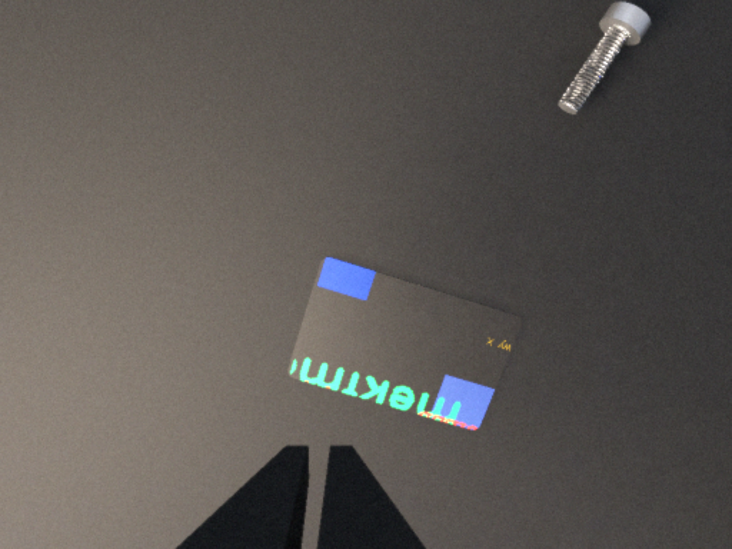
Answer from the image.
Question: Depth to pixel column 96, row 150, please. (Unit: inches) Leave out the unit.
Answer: 7.3

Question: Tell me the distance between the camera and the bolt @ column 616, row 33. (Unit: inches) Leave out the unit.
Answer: 6.7

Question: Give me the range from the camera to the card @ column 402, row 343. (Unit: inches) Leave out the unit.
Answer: 8.0

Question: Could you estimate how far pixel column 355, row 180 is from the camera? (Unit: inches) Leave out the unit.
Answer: 7.5

